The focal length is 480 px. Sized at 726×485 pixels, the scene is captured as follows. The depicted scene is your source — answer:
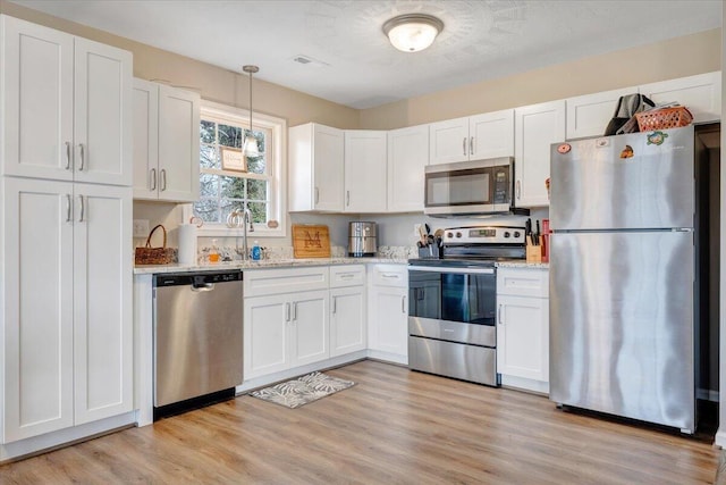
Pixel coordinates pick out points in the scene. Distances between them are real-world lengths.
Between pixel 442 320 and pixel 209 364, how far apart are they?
5.87 feet

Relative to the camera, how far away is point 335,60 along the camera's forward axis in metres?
3.82

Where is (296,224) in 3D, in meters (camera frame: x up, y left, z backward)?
(0.17, 0.63, -4.55)

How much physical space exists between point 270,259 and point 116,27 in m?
2.05

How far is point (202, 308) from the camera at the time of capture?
3.08 m

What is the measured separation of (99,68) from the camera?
264 cm

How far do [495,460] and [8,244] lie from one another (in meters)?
2.57

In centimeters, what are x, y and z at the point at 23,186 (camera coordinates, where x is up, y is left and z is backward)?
(27, 167, -237)

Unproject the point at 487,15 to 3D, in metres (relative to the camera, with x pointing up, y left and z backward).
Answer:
(1.43, -0.78, -3.05)

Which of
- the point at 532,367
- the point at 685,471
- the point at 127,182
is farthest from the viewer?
the point at 532,367

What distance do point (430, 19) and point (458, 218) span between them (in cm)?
182

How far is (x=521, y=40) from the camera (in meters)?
3.44

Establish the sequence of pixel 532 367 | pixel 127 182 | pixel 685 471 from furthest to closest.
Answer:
pixel 532 367, pixel 127 182, pixel 685 471

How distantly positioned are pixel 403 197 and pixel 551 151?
1.67m

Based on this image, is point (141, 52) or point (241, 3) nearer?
point (241, 3)

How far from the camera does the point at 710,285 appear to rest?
332cm

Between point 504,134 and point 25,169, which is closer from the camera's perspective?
point 25,169

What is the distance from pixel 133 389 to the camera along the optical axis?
2.77 m

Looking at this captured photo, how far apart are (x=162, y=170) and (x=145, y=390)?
1.42 m

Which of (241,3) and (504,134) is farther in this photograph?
(504,134)

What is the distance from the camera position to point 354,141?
4.62 metres

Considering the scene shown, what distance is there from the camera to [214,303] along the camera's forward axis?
3145 millimetres

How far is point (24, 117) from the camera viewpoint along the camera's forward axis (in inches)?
94.0
